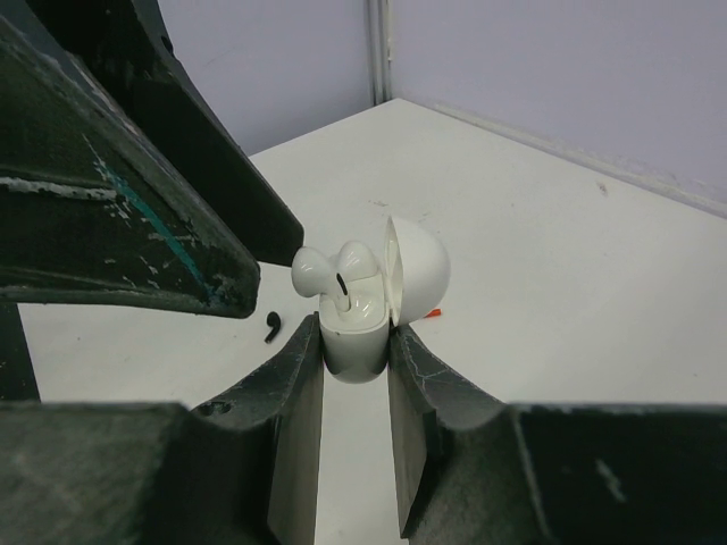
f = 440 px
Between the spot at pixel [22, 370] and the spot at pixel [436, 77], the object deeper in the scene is the spot at pixel [436, 77].
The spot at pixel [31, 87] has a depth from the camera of 8 centimetres.
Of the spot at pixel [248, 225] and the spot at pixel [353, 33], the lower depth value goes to the spot at pixel [248, 225].
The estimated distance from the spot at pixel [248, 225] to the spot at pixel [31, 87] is 7 centimetres.
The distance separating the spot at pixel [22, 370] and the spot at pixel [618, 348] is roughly 57 centimetres.
